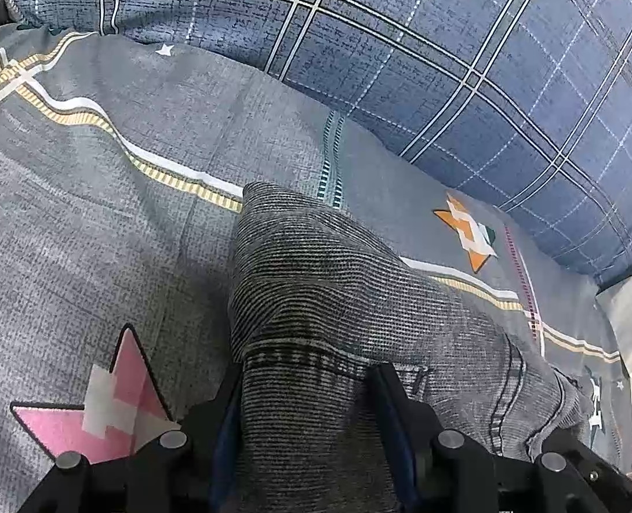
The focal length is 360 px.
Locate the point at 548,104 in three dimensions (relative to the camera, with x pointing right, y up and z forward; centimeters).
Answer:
(23.8, 16.0, 28.4)

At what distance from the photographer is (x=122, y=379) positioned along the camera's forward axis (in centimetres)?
11.6

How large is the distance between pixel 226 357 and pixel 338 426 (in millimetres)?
63

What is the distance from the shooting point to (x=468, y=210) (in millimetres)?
343

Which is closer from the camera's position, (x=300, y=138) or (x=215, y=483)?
(x=215, y=483)

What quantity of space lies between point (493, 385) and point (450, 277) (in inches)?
5.11

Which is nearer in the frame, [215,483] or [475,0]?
[215,483]

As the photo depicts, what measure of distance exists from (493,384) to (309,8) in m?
0.27

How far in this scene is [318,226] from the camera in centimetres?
12.8

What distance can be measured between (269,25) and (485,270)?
0.27 meters

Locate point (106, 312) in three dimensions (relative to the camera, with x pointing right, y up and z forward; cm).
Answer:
(-8.4, -2.1, 12.4)

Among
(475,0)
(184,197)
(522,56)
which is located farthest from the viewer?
(522,56)

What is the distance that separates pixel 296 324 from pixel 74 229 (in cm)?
10.9

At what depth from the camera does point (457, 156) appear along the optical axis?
1.114ft

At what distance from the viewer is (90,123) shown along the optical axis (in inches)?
6.00

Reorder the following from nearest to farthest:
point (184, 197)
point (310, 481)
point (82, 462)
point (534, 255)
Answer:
point (82, 462), point (310, 481), point (184, 197), point (534, 255)

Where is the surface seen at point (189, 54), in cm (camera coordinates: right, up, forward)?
(-9.4, 15.4, 22.5)

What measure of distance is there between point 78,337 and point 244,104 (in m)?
0.18

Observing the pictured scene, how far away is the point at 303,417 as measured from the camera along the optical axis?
0.09m

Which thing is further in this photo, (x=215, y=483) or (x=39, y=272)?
(x=39, y=272)

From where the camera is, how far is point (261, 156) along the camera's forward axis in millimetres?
206

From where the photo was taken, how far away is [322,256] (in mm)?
117

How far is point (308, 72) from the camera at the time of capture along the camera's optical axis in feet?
0.88
